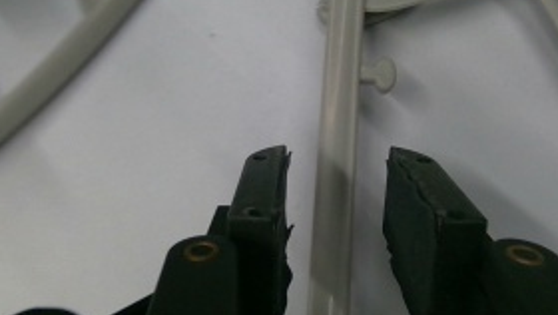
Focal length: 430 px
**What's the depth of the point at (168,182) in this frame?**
About 5.5 inches

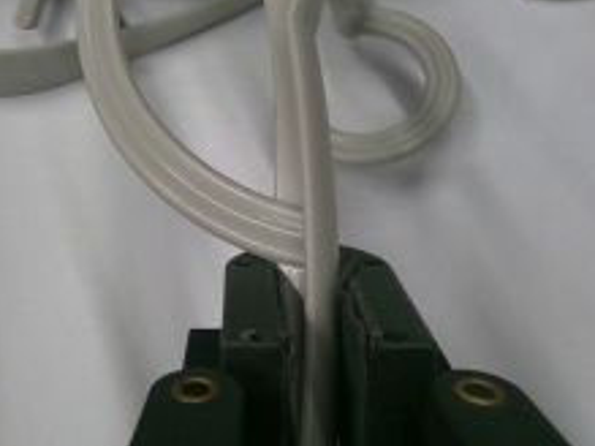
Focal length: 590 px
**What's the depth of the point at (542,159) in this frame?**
About 8.5 inches

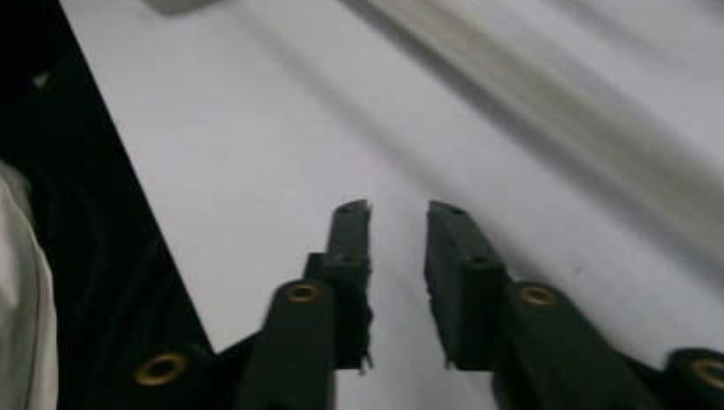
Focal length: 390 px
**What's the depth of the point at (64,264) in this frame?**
About 9.5 inches

